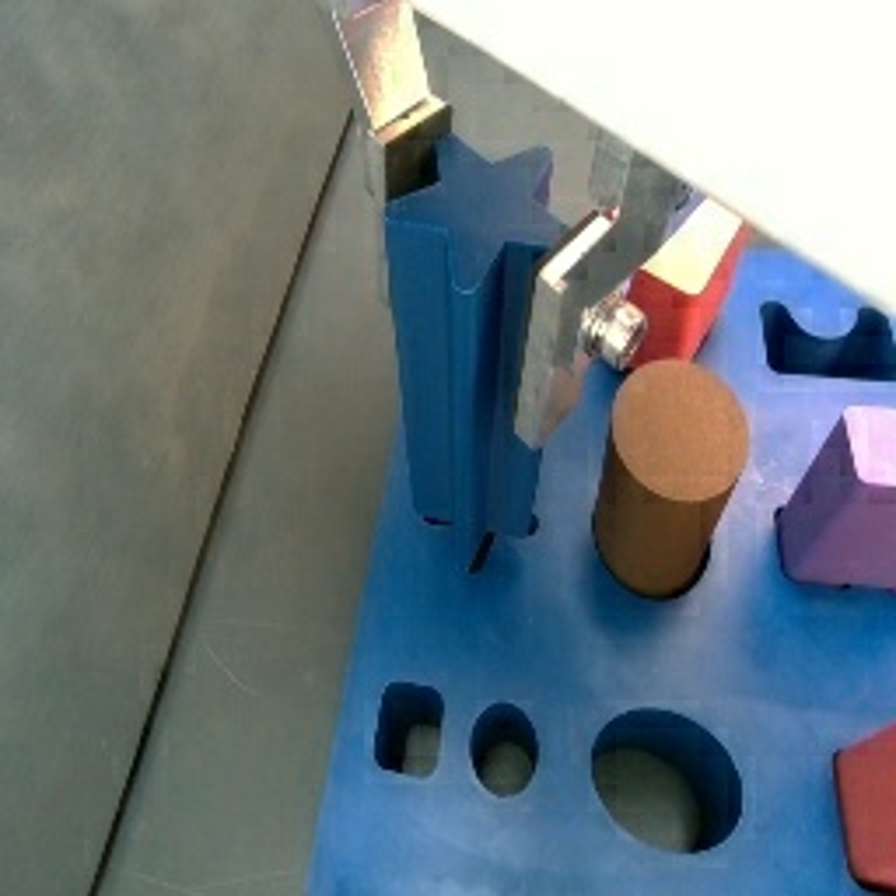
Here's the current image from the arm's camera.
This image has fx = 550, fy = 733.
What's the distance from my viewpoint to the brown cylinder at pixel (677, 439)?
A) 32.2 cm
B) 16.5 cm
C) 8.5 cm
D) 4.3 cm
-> B)
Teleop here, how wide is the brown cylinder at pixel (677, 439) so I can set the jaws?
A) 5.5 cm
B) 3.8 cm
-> B)
